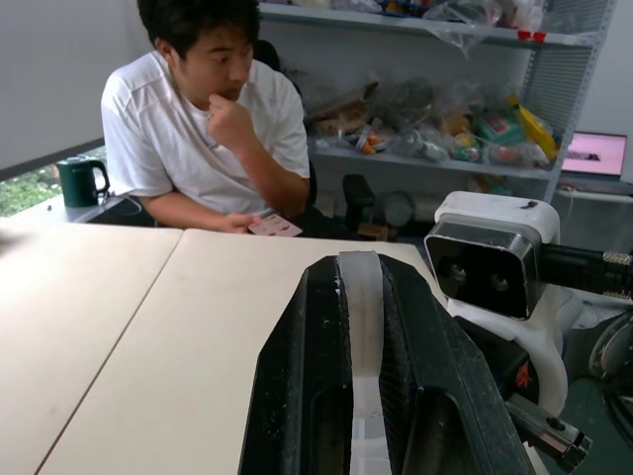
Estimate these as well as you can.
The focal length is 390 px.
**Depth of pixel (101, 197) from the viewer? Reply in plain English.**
The camera is separated from pixel (101, 197) by 1.456 m.

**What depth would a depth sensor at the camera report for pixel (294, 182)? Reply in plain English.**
The estimated depth of pixel (294, 182) from the camera is 0.909 m.

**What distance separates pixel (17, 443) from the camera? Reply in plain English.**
The distance between the lens and pixel (17, 443) is 0.284 m.

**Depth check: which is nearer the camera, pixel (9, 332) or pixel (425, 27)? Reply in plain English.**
Between pixel (425, 27) and pixel (9, 332), the nearer to the camera turns out to be pixel (9, 332).

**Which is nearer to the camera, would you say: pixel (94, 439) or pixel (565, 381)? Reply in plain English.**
Of pixel (94, 439) and pixel (565, 381), the shallower in depth is pixel (565, 381).

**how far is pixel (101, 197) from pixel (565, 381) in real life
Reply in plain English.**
Pixel (565, 381) and pixel (101, 197) are 1.599 m apart.

